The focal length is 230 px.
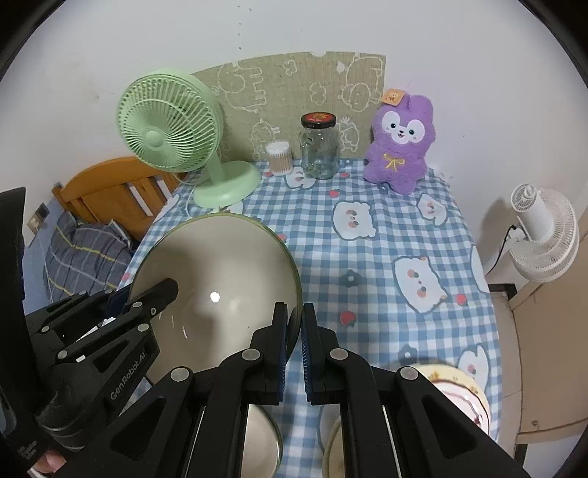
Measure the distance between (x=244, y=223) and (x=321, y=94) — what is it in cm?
42.2

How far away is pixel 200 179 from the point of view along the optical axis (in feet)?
1.704

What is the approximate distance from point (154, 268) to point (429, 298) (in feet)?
1.140

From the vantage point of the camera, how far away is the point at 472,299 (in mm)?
274

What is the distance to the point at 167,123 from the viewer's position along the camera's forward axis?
269mm

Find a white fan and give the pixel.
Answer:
[544,235]

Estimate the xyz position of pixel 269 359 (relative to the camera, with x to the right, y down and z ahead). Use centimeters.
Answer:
(-0.8, 3.8, 7.4)

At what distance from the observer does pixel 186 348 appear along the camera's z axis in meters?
0.145

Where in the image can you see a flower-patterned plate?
[463,390]

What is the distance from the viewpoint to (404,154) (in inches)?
14.78

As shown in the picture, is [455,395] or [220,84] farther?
[220,84]

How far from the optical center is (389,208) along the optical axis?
1.348 ft

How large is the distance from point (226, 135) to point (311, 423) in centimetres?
61.8

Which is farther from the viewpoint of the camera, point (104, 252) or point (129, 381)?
point (104, 252)

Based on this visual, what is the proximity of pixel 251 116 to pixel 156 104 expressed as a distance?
0.271m

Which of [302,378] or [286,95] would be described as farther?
[286,95]

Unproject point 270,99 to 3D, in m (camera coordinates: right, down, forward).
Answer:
(-0.049, -0.346, 0.427)

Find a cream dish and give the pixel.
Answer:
[331,449]

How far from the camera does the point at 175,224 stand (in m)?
0.460

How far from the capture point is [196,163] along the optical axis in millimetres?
370
